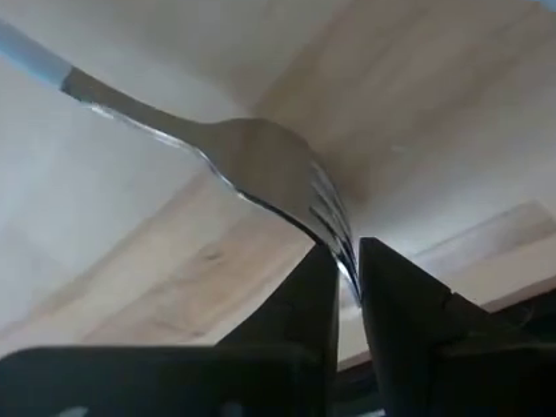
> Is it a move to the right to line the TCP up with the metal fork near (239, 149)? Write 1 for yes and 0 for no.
0
